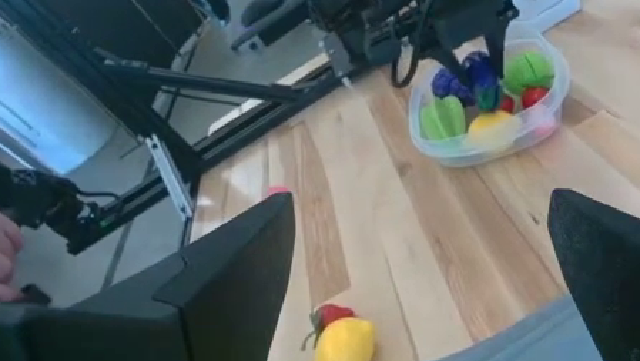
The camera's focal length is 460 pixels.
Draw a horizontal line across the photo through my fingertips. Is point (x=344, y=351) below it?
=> Yes.
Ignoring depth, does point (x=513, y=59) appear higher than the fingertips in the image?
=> Yes.
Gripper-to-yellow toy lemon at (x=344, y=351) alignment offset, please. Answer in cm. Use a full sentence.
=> Relative to where the gripper currently aims, the yellow toy lemon at (x=344, y=351) lies 3.8 cm left and 23.1 cm down.
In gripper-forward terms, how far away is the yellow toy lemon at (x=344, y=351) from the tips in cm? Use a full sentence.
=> Depth-wise, along the approach, the yellow toy lemon at (x=344, y=351) lies in front of the fingers by 17.6 cm.
